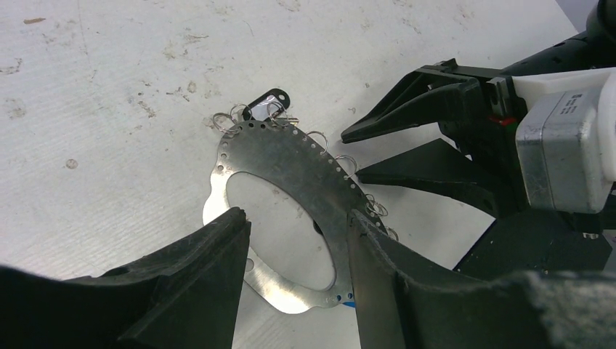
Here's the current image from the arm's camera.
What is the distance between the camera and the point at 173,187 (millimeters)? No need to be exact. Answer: 224mm
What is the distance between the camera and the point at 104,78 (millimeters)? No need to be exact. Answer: 226mm
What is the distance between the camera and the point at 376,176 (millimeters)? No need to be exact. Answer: 262mm
